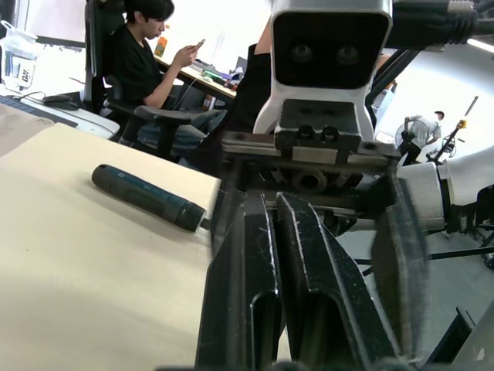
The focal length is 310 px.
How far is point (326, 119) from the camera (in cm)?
12.9
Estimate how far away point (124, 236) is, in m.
0.374
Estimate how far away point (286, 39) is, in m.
0.119
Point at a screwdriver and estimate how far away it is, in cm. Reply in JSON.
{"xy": [129, 188], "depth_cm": 43.3}
